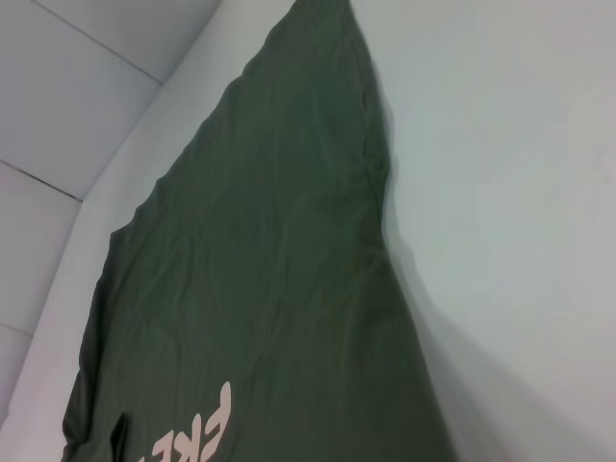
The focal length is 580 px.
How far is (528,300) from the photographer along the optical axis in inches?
9.41

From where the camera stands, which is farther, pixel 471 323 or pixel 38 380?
pixel 38 380

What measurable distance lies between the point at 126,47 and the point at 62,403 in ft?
2.36

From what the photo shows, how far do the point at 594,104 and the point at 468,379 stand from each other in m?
0.13

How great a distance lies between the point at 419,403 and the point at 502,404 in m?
0.04

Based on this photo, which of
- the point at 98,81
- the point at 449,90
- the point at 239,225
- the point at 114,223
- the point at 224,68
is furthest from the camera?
the point at 98,81

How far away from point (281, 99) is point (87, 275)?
1.904ft

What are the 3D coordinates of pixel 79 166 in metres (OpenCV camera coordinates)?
(-0.539, -0.156, 1.352)

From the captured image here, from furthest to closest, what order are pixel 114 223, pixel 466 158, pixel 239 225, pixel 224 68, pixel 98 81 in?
pixel 98 81
pixel 114 223
pixel 224 68
pixel 239 225
pixel 466 158

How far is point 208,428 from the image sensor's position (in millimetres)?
396

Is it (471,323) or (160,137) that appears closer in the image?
(471,323)

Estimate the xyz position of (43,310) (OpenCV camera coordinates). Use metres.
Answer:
(-0.545, 0.155, 1.188)

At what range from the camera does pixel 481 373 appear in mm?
241

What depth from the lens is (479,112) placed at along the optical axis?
321mm

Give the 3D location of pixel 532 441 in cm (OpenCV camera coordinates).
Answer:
(7.8, 7.4, 21.1)

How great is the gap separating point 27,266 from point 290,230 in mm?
1007

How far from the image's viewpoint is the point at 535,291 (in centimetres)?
23.9

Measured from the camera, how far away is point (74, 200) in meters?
1.41

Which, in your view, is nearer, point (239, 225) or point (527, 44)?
point (527, 44)

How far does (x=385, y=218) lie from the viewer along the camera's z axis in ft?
1.14

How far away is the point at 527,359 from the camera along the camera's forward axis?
22.7cm

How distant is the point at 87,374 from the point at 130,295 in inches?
4.11

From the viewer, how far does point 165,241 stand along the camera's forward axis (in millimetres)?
698
